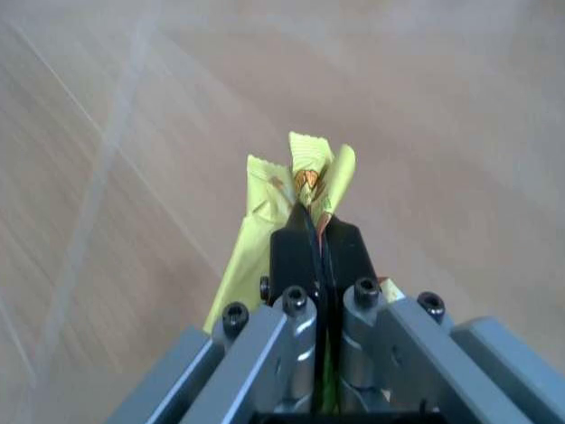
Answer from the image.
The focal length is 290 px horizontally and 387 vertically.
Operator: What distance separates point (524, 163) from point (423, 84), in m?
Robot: approx 0.143 m
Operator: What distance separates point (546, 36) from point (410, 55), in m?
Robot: approx 0.236 m
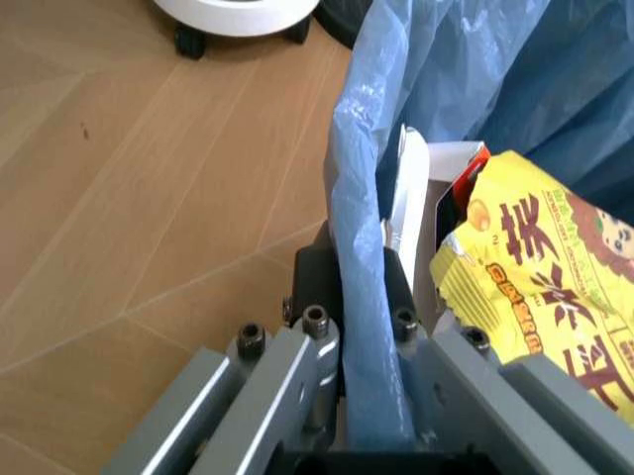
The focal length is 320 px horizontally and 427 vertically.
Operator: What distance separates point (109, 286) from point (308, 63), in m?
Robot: approx 0.502 m
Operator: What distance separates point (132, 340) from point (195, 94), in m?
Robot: approx 0.368 m
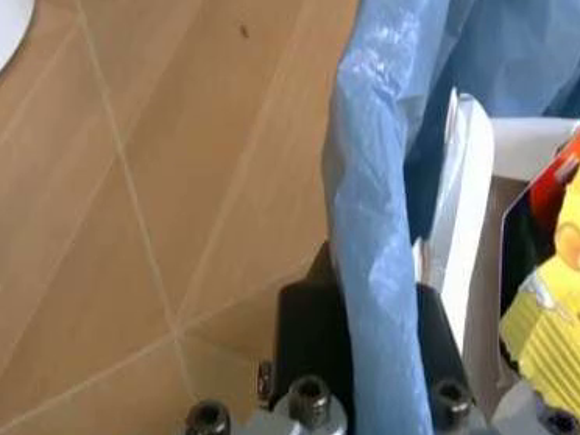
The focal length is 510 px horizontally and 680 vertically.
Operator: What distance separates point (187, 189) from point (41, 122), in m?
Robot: approx 0.203 m
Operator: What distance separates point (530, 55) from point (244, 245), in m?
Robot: approx 0.388 m
